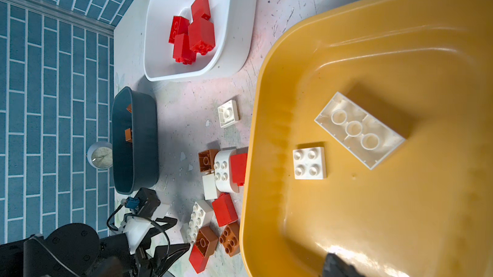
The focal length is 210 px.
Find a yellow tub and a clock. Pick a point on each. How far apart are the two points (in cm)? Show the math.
Yellow tub: at (409, 50), depth ≈ 17.0 cm
Clock: at (98, 154), depth ≈ 67.4 cm
Offset across the image ≈ 55.8 cm
Depth offset = 67.4 - 17.0 = 50.4 cm
Straight-line distance = sqrt(offset across the image^2 + depth offset^2) = sqrt(55.8^2 + 50.4^2) = 75.2 cm
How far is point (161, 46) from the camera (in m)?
0.424
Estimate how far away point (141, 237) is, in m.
0.311
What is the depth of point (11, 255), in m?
0.238
